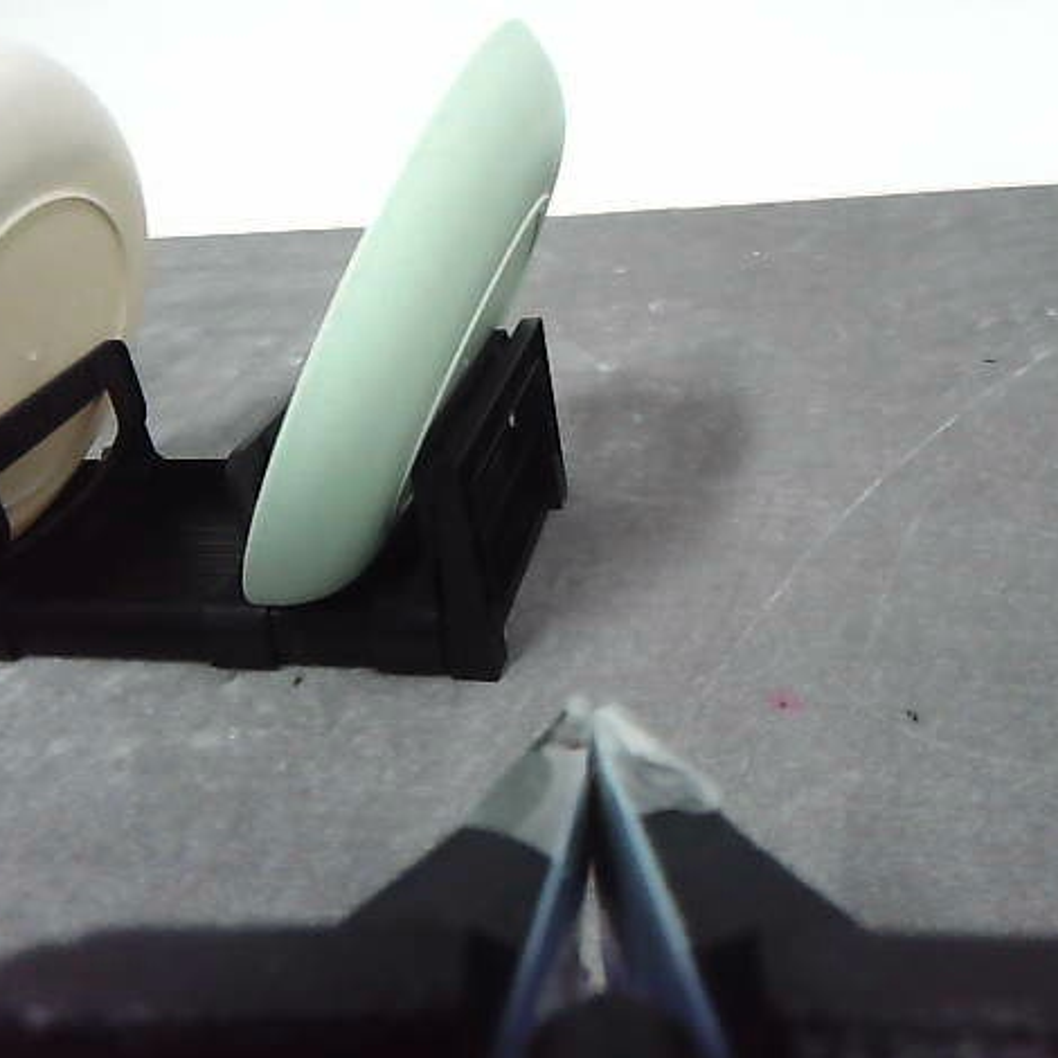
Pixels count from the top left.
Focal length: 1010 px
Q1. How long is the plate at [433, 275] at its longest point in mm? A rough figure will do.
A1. 177

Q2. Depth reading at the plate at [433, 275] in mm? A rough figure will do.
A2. 248

